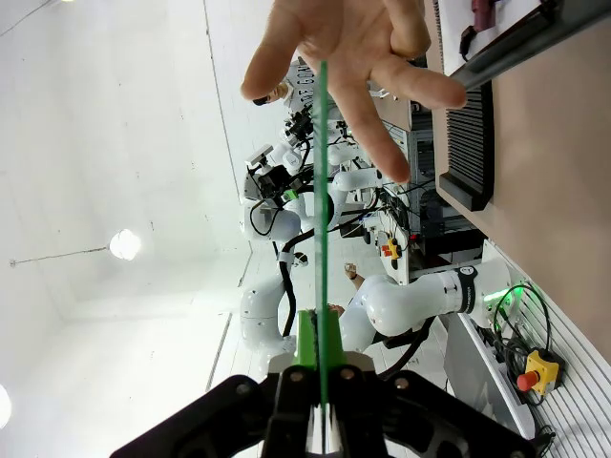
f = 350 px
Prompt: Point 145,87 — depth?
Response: Around 3980 millimeters.

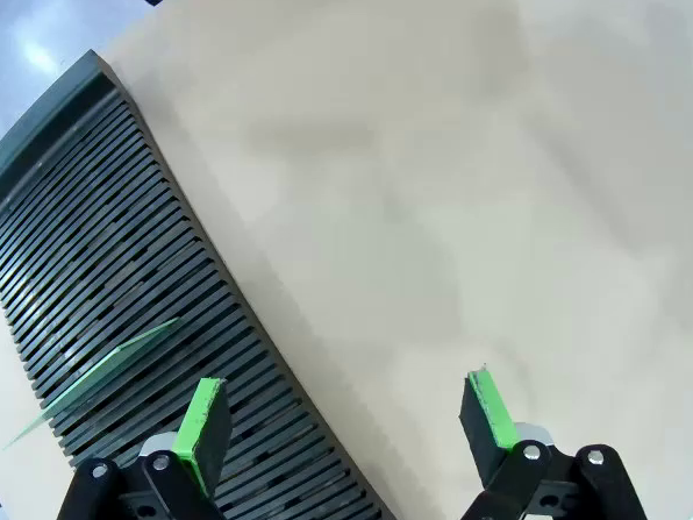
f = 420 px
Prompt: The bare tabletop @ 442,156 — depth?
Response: Around 255 millimeters.

